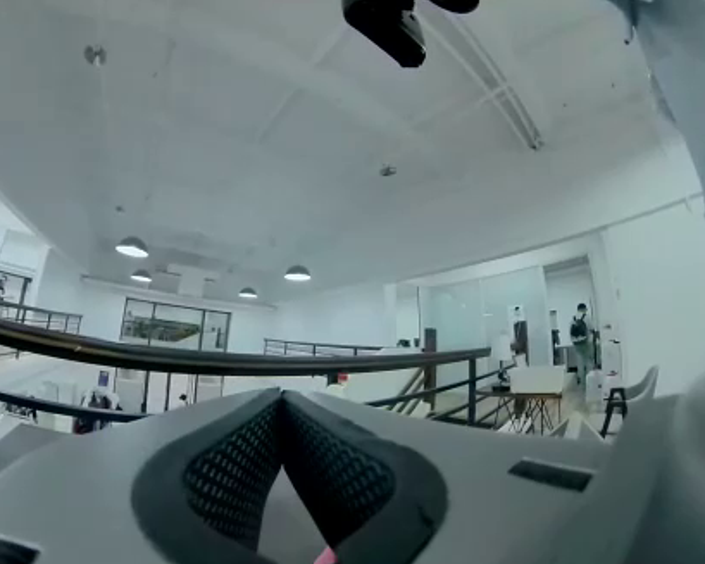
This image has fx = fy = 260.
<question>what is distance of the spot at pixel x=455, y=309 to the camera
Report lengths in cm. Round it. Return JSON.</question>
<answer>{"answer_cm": 581}</answer>
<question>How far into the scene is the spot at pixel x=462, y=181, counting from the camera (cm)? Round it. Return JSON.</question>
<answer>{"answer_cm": 394}</answer>
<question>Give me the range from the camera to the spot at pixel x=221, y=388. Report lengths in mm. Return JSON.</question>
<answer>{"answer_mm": 7076}</answer>
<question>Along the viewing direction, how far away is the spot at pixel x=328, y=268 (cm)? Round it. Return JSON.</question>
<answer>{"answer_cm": 561}</answer>
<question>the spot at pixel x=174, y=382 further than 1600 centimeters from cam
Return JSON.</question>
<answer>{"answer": false}</answer>
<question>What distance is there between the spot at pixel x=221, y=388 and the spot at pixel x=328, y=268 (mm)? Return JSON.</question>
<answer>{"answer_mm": 5200}</answer>
